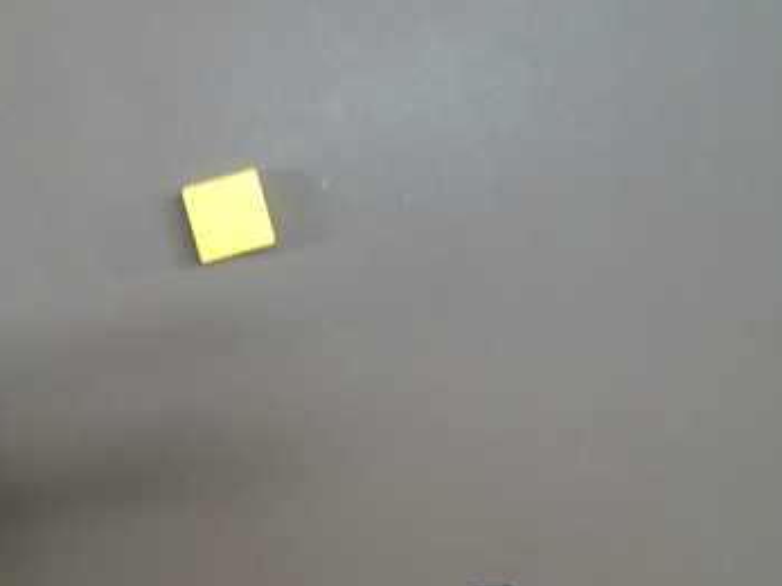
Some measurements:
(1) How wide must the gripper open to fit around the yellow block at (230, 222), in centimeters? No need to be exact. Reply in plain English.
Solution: The real-world width of the yellow block at (230, 222) is close to 5 centimeters.
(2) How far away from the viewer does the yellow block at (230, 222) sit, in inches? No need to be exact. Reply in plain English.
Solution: The z-distance from the camera to the yellow block at (230, 222) is 23 inches.
